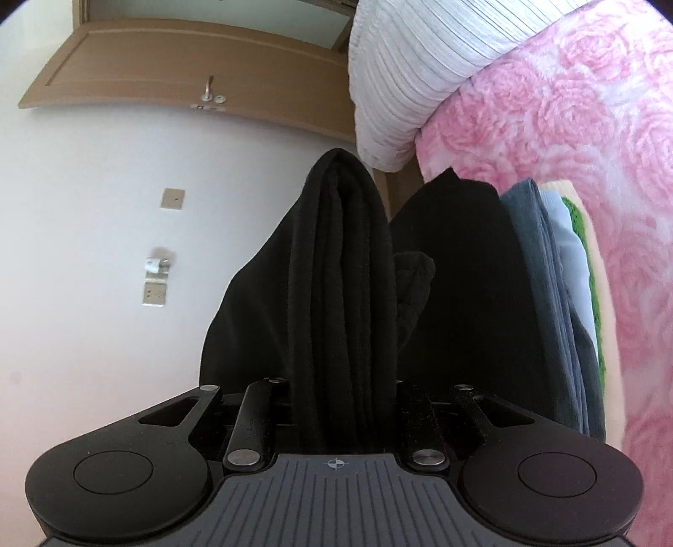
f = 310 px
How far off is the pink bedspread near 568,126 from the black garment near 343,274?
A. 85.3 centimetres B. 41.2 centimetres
B
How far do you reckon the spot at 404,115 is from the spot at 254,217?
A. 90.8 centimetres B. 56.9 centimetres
A
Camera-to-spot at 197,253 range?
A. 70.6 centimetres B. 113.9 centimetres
B
